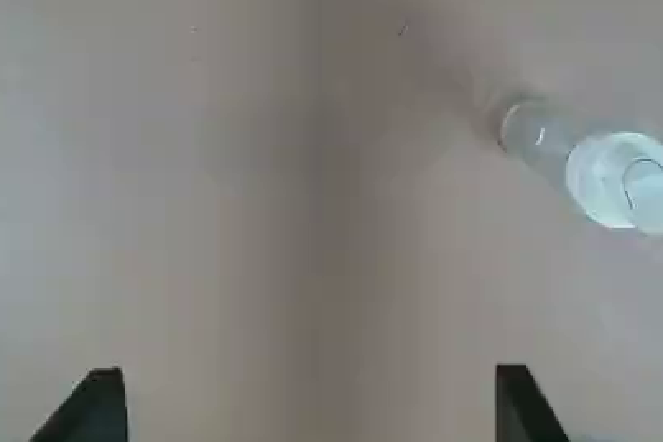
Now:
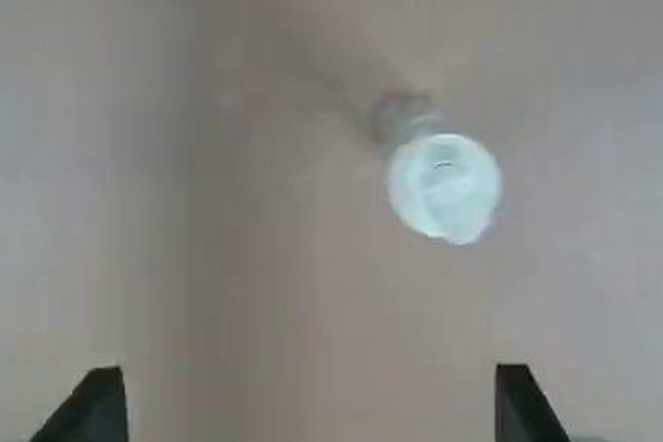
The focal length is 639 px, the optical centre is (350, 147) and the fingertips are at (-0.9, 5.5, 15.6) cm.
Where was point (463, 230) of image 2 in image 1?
[658, 222]
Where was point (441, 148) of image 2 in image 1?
[625, 146]
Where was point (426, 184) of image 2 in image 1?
[624, 179]
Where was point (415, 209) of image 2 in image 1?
[602, 203]
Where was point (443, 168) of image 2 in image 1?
[642, 163]
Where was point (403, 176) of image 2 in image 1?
[587, 172]
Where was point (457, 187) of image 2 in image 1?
[652, 182]
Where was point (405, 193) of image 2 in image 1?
[591, 188]
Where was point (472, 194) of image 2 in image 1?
out of view
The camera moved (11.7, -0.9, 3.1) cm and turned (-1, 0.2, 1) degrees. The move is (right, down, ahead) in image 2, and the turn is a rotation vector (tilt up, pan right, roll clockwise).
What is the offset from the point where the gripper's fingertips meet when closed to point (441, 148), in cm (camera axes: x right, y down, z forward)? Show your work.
Match in image 1: (625, 146)
Lens distortion: small
Corrected for the turn = (625, 146) rotated by (1, -0.2, -1) degrees = (622, 130)
Shift in x = 622 - 441 = 181 px
Pixels from centre = 622 - 350 = 272 px
Depth = (focal length * move right - pixels from centre * move ahead) / shift = (639 * 11.7 - 272 * 3.1) / 181 = (7476.3 - 843.2) / 181 = 6633.1 / 181 = 36.6 cm
Right of the camera = (x - centre x) * depth / focal length = (441 - 350) * 36.6 / 639 = 5.2 cm
Down from the camera = (y - centre y) * depth / focal length = (148 - 147) * 36.6 / 639 = 0.1 cm
Offset = (right, down, depth) - fingertips = (5.2, 0.1, 36.6) - (-0.9, 5.5, 15.6) = (6.1, -5.4, 21.0) cm
Between the fingers? no
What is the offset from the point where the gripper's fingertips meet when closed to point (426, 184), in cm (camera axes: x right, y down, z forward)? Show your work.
Match in image 1: (624, 179)
Lens distortion: small
Corrected for the turn = (624, 179) rotated by (1, -0.2, -1) degrees = (622, 163)
Shift in x = 622 - 426 = 196 px
Pixels from centre = 622 - 350 = 272 px
Depth = (focal length * move right - pixels from centre * move ahead) / shift = (639 * 11.7 - 272 * 3.1) / 196 = (7476.3 - 843.2) / 196 = 6633.1 / 196 = 33.8 cm
Right of the camera = (x - centre x) * depth / focal length = (426 - 350) * 33.8 / 639 = 4.0 cm
Down from the camera = (y - centre y) * depth / focal length = (184 - 147) * 33.8 / 639 = 2.0 cm
Offset = (right, down, depth) - fingertips = (4.0, 2.0, 33.8) - (-0.9, 5.5, 15.6) = (4.9, -3.5, 18.2) cm
Between the fingers? no
